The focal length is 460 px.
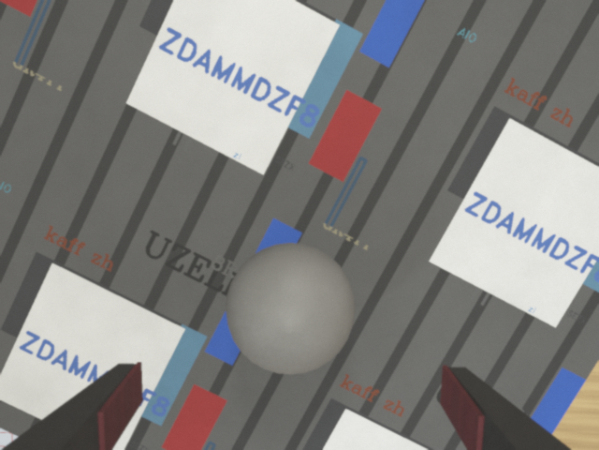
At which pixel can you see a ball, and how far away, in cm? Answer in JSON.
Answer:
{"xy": [290, 308], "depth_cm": 20.6}

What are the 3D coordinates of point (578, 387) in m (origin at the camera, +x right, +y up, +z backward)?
(0.170, -0.099, -0.279)

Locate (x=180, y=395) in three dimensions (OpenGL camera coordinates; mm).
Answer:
(-73, -104, -280)

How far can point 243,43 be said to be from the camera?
0.837 feet

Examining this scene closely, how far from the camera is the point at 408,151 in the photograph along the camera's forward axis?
0.26 meters

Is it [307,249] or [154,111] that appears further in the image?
[154,111]

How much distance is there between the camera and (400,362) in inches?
10.92

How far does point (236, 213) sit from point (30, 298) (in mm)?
134

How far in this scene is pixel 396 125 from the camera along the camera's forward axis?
10.25 inches

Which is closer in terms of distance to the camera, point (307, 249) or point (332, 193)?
point (307, 249)

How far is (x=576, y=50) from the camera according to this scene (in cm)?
25.5

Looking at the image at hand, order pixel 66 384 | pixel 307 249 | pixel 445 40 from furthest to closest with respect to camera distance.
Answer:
1. pixel 66 384
2. pixel 445 40
3. pixel 307 249

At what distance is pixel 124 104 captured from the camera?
0.851ft

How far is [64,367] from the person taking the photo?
0.28 metres

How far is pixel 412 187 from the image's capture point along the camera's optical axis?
0.27 metres

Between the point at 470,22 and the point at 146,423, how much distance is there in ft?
0.99

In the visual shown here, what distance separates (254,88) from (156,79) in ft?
0.18

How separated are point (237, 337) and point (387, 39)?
17.9 cm
